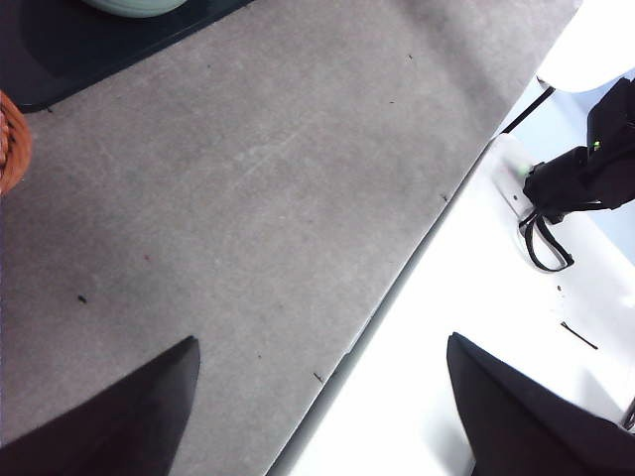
Based on this photo, what's the distance between the spot at x=405, y=87 and the spot at x=477, y=161 in mm? No need to be exact.
approximately 112 mm

Let me check the distance from the spot at x=26, y=131 to the spot at x=390, y=57. (in mm) No need to be exact.
approximately 351 mm

How far does the camera sit from the spot at x=508, y=329 in mm? No need to be exact.
approximately 424 mm

